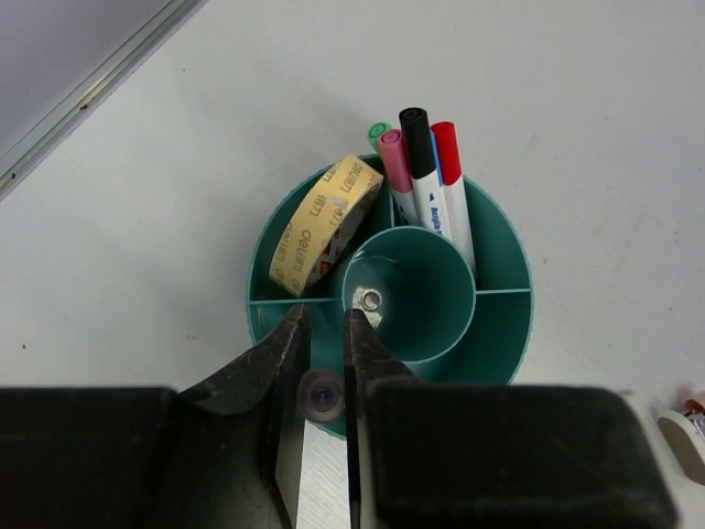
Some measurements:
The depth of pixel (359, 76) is 0.328 m.
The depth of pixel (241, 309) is 0.300 m.
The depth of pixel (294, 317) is 0.131 m.
